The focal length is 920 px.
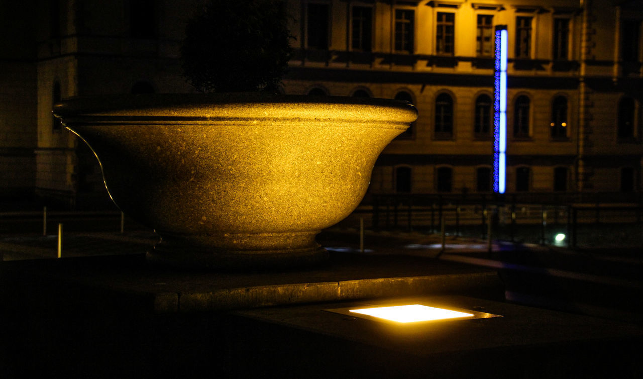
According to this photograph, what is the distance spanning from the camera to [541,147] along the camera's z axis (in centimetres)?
4066

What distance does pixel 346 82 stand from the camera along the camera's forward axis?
125ft

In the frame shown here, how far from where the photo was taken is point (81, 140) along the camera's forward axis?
34531mm

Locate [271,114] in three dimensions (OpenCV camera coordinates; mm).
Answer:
(-399, -594, 7297)

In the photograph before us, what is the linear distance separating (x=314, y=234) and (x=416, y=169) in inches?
1205

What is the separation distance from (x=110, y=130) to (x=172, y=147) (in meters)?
0.53

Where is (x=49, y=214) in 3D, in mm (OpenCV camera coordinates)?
(-9061, 828, 30719)

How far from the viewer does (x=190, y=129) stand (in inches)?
291

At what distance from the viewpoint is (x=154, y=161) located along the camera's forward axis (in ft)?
25.0

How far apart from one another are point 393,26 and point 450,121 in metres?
4.77

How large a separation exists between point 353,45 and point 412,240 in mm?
19606

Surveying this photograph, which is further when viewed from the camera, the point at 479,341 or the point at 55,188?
the point at 55,188

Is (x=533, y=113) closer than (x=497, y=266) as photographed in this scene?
No

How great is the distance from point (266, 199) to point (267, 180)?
157 mm

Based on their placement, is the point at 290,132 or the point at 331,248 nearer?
the point at 290,132

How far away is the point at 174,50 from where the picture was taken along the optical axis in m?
34.9

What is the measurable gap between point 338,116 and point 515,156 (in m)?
33.7

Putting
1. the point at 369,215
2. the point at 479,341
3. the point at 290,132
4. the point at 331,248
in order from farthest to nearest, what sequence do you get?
1. the point at 369,215
2. the point at 331,248
3. the point at 290,132
4. the point at 479,341

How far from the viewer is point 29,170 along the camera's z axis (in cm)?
3791

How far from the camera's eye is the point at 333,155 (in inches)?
307

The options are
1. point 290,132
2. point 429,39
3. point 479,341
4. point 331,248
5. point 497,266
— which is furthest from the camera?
point 429,39

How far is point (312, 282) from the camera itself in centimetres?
717

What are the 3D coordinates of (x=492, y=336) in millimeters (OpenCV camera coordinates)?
(1122, 963, 6066)
